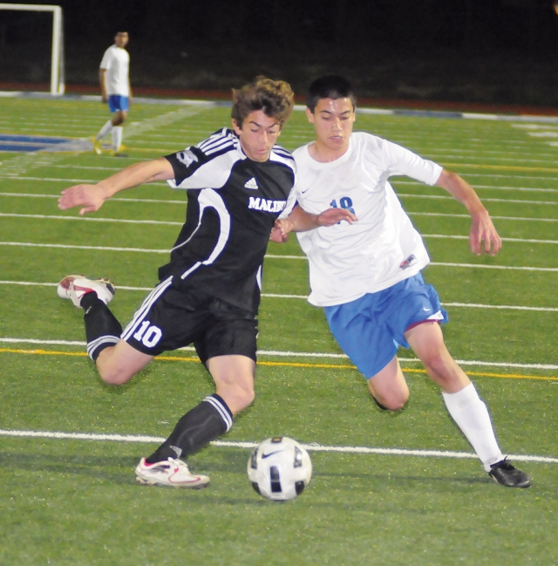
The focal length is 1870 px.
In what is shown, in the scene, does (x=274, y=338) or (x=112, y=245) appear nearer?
(x=274, y=338)

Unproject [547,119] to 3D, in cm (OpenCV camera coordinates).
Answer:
(866, -526, 6028)

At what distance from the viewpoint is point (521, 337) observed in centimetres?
1445

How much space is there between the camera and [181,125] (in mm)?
46187

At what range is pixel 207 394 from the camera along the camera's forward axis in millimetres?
11469

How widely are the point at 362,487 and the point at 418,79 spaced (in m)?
70.0

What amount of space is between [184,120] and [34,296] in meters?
33.3

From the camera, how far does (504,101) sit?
251 feet

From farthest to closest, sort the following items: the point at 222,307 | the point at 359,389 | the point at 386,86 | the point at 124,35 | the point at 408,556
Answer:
the point at 386,86, the point at 124,35, the point at 359,389, the point at 222,307, the point at 408,556

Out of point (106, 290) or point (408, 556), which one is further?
point (106, 290)

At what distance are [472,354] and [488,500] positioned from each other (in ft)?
16.4

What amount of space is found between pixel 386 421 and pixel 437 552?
3.29 meters

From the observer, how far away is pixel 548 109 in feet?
242

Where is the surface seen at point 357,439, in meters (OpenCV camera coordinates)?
(0.43, 0.85, 10.18)

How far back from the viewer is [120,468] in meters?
9.12

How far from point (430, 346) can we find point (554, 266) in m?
11.0

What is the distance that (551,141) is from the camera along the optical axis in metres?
45.2

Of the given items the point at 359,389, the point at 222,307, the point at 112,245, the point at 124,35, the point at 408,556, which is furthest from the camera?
the point at 124,35

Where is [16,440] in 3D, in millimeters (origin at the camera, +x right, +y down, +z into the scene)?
(-1376, 826, 9773)

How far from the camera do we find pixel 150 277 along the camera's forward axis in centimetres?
1745

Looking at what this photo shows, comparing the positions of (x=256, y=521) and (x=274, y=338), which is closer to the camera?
(x=256, y=521)

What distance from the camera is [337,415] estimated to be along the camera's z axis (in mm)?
10937

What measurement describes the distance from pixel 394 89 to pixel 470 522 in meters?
70.8
